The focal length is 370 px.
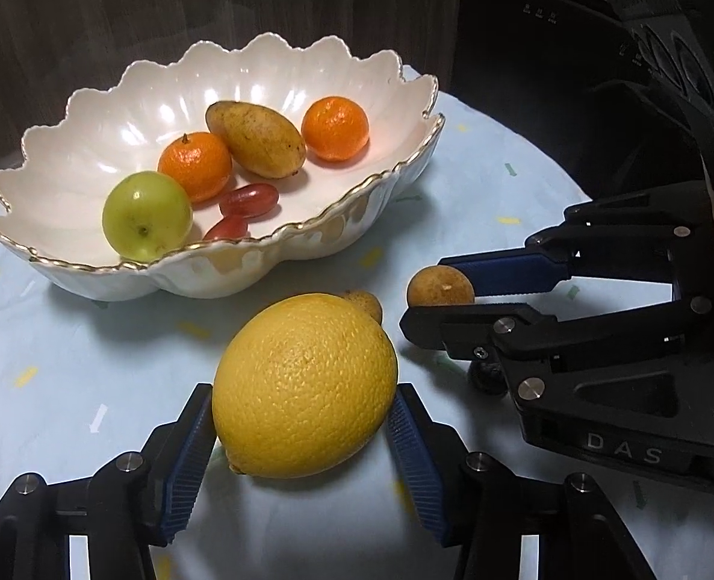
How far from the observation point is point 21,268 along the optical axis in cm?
17.2

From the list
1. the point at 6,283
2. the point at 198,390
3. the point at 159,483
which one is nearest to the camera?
the point at 159,483

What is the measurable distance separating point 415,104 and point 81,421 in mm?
245

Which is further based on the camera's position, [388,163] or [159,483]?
[388,163]

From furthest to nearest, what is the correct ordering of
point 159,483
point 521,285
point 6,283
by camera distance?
point 6,283 > point 521,285 > point 159,483

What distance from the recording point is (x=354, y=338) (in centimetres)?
9.9

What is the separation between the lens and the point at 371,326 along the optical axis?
107 millimetres

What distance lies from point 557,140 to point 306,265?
22.55 inches

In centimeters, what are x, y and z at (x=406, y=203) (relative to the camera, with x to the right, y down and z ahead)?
(3.0, -5.1, 21.7)

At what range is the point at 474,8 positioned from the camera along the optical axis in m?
0.524

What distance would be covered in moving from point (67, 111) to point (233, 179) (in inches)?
6.44

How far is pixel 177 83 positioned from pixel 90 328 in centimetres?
23.1

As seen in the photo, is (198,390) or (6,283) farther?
(6,283)

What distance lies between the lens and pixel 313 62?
26.6 cm

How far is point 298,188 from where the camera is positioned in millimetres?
221

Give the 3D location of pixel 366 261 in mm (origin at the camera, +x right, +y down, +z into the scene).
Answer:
(5, -15, 187)

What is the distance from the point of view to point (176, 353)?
14.9cm

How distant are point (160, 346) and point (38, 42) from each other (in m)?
0.570

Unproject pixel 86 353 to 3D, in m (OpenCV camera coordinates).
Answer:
(-0.130, 0.031, 0.143)

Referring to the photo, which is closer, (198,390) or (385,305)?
(198,390)

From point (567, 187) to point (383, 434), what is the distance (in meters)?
0.222

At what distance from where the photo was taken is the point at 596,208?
0.129m

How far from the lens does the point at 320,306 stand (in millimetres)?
105
